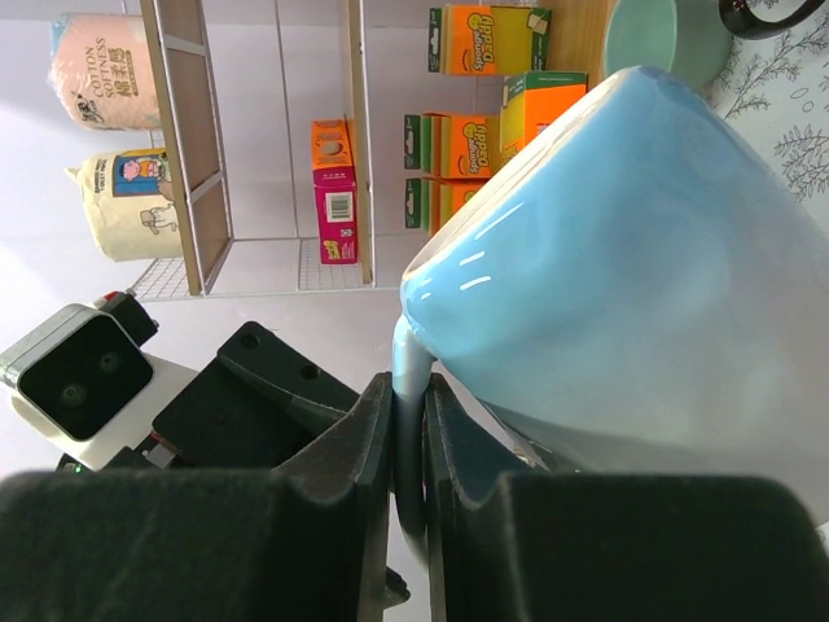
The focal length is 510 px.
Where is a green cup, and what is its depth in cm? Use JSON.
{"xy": [680, 38], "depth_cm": 32.2}
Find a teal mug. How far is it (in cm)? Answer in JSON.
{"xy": [626, 292], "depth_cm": 10.2}
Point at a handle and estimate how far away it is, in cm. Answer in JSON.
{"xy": [744, 25], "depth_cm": 25.8}
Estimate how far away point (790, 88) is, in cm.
31.2
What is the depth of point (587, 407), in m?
0.113
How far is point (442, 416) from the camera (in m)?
0.105
